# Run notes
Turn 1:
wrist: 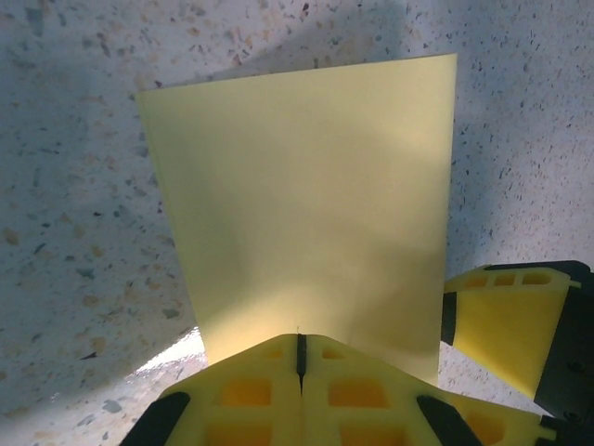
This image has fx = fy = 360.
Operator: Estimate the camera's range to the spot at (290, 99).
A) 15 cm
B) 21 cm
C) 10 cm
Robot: C
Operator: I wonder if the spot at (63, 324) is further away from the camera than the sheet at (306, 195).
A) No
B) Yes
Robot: A
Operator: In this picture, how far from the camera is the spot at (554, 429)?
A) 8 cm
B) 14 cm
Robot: A
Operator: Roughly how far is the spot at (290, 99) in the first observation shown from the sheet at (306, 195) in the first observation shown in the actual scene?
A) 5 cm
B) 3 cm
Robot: B
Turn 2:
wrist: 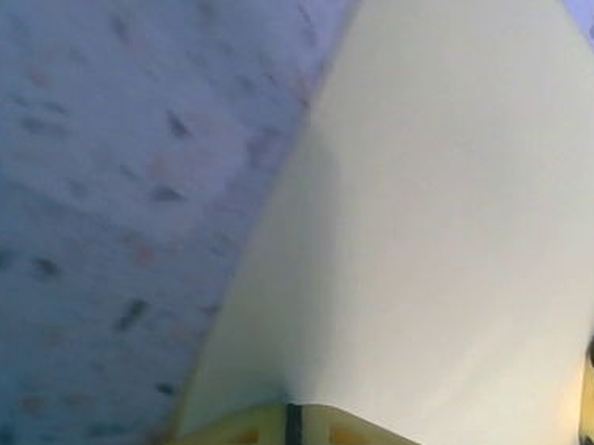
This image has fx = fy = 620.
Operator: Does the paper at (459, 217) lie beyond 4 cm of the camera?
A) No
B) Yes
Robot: B
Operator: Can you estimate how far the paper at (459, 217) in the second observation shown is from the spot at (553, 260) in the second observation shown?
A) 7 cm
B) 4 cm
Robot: B
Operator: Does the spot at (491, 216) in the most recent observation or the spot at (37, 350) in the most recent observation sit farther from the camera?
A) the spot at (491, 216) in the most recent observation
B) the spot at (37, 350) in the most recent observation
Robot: A
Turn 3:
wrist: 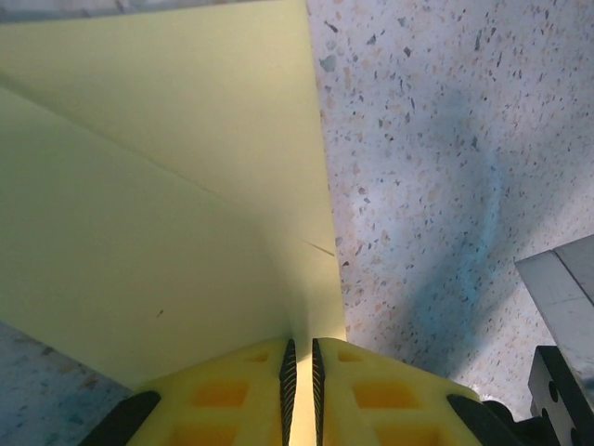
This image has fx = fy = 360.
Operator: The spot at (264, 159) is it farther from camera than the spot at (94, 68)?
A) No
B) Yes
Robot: B
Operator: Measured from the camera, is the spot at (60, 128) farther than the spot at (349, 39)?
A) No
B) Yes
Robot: A
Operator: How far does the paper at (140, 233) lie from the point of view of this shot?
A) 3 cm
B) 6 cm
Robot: B
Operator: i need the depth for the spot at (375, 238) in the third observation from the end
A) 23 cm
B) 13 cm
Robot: B
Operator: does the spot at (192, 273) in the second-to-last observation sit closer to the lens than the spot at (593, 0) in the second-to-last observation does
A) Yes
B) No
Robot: A
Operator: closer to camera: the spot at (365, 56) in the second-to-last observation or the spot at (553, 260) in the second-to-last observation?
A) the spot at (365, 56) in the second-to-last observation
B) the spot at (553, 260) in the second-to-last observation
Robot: A
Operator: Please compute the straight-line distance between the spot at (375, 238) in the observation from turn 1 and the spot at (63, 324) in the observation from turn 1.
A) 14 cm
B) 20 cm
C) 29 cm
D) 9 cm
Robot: D
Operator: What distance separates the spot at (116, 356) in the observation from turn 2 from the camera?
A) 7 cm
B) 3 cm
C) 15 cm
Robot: A
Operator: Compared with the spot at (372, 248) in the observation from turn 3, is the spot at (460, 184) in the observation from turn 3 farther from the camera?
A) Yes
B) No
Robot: A
